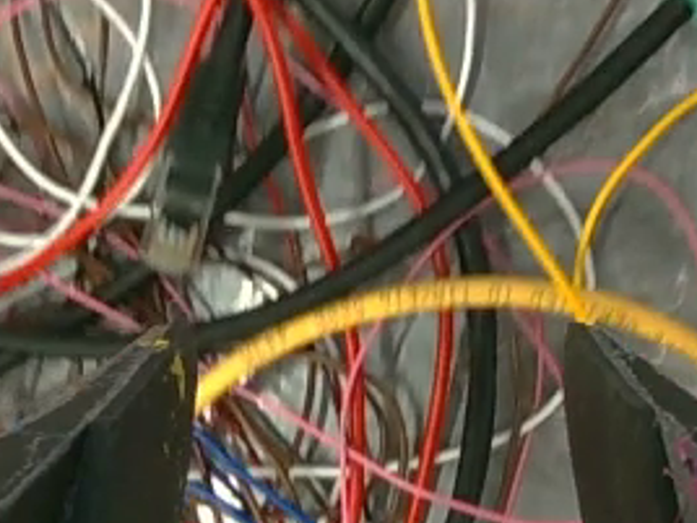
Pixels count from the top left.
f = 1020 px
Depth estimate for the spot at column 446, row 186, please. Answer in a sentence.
That's 21.7 centimeters.
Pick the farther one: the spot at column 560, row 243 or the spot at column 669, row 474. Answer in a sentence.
The spot at column 560, row 243 sits farther back.
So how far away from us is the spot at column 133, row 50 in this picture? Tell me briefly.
Roughly 22.4 centimeters from the viewpoint.
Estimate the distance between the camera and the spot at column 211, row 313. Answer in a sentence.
I'd say 23.5 centimeters.
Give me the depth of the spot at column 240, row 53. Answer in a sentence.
That's 21.0 centimeters.
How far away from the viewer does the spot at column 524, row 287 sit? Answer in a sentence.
Its depth is about 20.8 centimeters.
